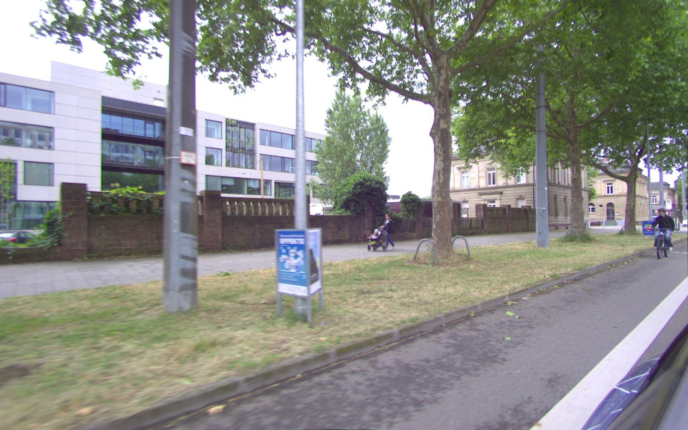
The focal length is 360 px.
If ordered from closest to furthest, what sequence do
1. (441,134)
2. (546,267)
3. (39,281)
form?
(39,281), (546,267), (441,134)

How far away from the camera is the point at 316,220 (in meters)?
18.6

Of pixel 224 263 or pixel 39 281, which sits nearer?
pixel 39 281

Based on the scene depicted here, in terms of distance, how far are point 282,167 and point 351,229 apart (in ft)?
139

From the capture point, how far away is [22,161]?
120 ft

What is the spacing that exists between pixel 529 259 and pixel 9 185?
1877 inches

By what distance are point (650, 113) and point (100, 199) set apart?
2761 cm

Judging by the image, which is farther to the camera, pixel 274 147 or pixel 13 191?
pixel 274 147

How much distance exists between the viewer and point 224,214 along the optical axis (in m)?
15.4

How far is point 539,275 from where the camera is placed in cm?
800

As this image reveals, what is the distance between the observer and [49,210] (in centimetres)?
1181

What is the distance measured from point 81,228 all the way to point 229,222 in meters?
5.24

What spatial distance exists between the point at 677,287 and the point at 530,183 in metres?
37.1

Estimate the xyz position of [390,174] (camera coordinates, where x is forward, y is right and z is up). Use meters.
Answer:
(38.09, 5.42, 3.78)

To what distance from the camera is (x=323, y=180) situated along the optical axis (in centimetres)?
3798

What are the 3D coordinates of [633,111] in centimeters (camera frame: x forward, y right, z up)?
(2219, 1835, 596)

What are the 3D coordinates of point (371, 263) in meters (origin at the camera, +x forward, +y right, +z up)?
(10.40, 0.95, -1.49)

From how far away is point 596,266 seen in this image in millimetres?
9787

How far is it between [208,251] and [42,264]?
536cm

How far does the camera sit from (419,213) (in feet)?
79.4

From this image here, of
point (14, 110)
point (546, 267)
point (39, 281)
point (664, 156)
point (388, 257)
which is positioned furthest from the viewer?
point (14, 110)

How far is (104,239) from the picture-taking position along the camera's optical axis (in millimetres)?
12495

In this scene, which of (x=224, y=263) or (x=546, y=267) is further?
(x=224, y=263)
